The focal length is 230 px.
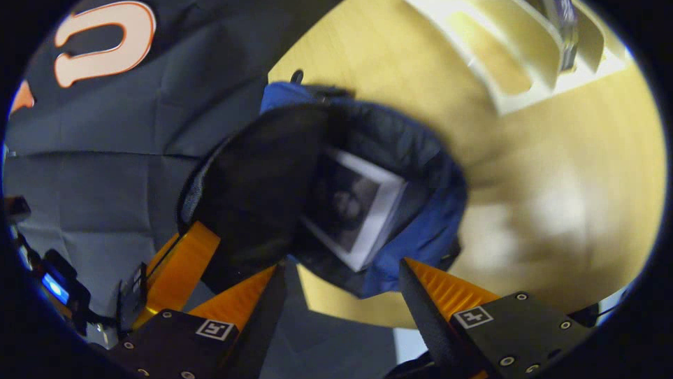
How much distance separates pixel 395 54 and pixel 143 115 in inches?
26.20

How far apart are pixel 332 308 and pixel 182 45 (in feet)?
2.497

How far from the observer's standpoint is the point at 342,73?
0.398m

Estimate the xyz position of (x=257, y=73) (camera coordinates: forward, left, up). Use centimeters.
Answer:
(55.9, 23.6, 39.0)

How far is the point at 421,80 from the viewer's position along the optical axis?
0.943ft

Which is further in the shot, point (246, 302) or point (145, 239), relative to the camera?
point (145, 239)

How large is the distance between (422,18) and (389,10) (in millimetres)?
87

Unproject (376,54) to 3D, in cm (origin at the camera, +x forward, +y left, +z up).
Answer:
(33.4, -7.5, 27.7)

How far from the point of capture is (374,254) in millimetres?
330

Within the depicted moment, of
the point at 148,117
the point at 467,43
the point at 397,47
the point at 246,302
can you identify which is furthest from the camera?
the point at 148,117

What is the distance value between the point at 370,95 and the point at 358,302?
1.463ft

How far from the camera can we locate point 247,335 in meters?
0.072

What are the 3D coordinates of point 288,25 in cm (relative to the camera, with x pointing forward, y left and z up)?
(39.3, 11.4, 44.5)

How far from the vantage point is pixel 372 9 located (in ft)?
1.037

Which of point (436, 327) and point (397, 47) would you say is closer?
point (436, 327)

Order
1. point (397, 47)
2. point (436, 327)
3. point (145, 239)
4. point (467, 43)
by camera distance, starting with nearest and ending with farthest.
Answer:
point (436, 327) < point (467, 43) < point (397, 47) < point (145, 239)

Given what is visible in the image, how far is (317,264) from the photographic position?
380mm

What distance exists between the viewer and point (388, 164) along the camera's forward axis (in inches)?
11.73

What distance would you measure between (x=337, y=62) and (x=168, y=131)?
0.567 m

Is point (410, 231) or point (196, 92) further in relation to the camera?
point (196, 92)

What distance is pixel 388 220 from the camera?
0.302 metres

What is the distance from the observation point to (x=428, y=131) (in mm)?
255

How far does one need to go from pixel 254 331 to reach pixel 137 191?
2.612 feet
